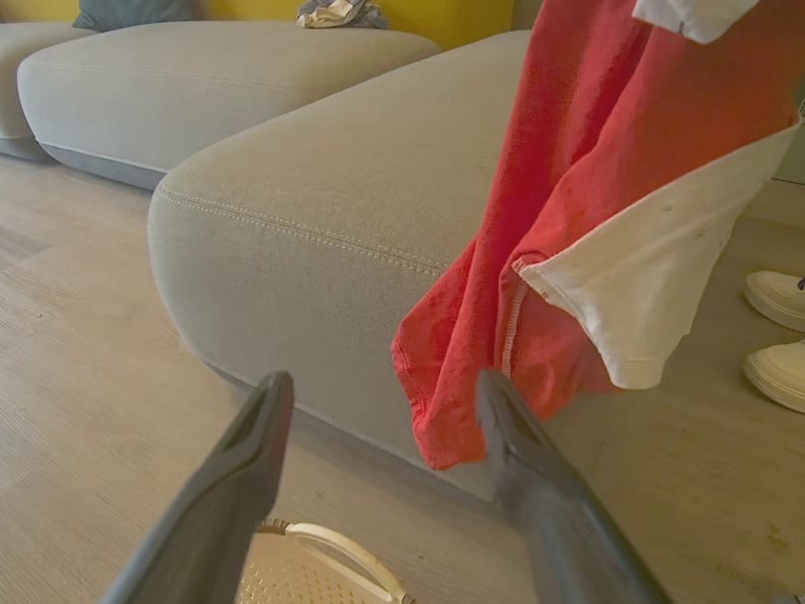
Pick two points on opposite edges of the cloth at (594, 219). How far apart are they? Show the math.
Physical span: about 11.6 cm
Opposite edges: (495, 175), (708, 270)
Apparent span = sqrt((708 - 495)^2 + (270 - 175)^2) = 233 px
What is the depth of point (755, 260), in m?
0.994
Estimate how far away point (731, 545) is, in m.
0.533
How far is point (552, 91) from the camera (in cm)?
23.5
